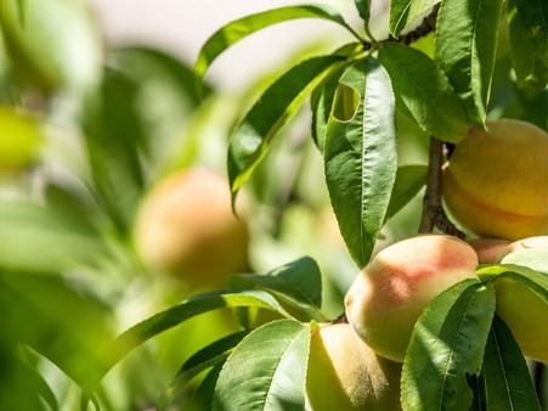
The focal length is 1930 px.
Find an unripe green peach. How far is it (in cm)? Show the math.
Position in the image: (405, 288)
Edge pixels: (357, 333), (458, 238)
Size in the image = sqrt((458 - 357)^2 + (333 - 238)^2) = 139 px
Actual size: about 5.8 cm
Depth = focal length * actual size / size in the image = 1930 * 5.8 / 139 = 80.5 cm
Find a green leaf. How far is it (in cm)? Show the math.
Position in the image: (361, 158)
Edge pixels: (356, 260), (371, 56)
Size in the image = sqrt((371 - 356)^2 + (260 - 56)^2) = 205 px
Actual size: about 8.5 cm
Depth = focal length * actual size / size in the image = 1930 * 8.5 / 205 = 80.0 cm
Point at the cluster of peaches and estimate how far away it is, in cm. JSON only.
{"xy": [428, 265], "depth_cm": 80.3}
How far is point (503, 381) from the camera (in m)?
0.788
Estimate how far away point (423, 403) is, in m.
0.752
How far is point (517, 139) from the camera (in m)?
0.872
